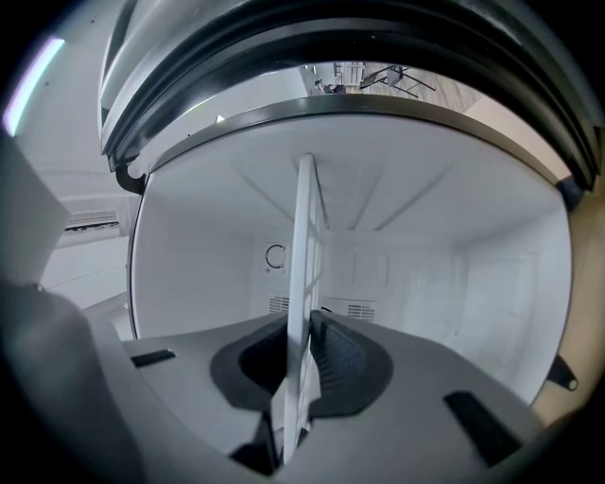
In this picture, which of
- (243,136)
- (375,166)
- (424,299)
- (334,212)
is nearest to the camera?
(243,136)

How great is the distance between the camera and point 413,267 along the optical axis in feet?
0.73

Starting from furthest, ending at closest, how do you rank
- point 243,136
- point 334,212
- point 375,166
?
point 334,212, point 375,166, point 243,136

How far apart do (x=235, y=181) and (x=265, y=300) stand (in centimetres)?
23.9

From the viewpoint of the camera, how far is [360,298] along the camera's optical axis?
24.0 cm

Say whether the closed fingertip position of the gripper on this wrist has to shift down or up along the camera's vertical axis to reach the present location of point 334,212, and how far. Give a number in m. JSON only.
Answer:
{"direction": "up", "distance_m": 0.087}

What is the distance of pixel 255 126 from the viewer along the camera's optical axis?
6.8 cm

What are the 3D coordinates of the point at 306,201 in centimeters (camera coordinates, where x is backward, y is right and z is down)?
(-9.0, 0.0, -2.7)

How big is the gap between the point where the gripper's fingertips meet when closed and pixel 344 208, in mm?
109

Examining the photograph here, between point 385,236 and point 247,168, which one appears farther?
point 385,236

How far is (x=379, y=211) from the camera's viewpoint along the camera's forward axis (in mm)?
146

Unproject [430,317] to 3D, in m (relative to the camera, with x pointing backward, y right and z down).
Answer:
(-0.206, 0.242, 0.146)

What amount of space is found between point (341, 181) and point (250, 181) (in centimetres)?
7.9

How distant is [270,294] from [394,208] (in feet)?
0.85

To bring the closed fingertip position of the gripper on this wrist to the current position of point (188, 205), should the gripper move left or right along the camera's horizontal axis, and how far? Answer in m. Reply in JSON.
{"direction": "left", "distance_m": 0.137}

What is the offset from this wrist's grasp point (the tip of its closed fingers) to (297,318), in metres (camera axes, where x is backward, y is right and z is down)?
(0.026, 0.001, -0.007)

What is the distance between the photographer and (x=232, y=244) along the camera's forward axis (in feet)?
0.75

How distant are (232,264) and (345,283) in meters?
0.20

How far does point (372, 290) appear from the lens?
23.7cm

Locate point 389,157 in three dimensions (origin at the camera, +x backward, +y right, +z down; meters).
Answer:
(-0.083, 0.058, -0.060)

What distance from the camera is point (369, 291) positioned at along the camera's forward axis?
0.24 m

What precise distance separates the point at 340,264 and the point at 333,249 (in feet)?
0.10

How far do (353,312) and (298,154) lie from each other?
10.20 inches

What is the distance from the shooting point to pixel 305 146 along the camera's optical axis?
83 mm

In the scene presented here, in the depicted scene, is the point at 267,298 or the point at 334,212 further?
the point at 267,298

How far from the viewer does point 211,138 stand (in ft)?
0.24
